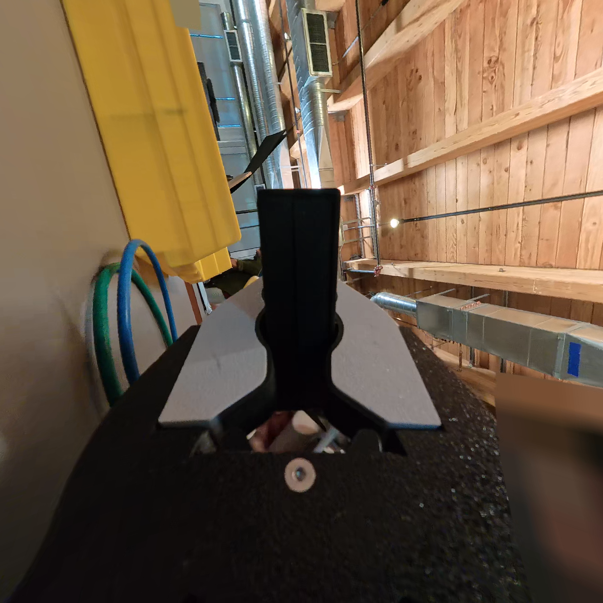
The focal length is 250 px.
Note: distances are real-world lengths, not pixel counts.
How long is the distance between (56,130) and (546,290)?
2.653 m

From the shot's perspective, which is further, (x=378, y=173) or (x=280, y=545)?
(x=378, y=173)

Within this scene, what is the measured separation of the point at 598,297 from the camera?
1.657 m

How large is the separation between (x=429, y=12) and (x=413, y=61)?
19.94 inches

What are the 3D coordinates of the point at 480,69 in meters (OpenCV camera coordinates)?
(1.597, -2.064, 2.255)

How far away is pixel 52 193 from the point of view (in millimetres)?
128

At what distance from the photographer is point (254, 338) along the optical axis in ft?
0.284

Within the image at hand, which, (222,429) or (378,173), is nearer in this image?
(222,429)

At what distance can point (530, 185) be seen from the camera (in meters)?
2.132

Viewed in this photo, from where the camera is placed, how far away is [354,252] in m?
4.708

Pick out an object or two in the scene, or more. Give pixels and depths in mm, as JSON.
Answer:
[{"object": "beige table", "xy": [49, 228], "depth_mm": 117}, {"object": "black switch", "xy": [298, 248], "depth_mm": 79}, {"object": "yellow bin", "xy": [156, 130], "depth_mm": 249}]

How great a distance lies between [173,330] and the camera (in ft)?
0.898

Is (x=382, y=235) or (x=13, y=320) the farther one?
(x=382, y=235)

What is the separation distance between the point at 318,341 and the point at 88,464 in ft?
0.221

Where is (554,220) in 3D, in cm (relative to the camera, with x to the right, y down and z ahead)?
(205.3, -65.5, 205.6)

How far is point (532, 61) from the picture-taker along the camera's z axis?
76.26 inches

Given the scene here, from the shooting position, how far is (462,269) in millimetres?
2601

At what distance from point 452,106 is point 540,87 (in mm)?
767
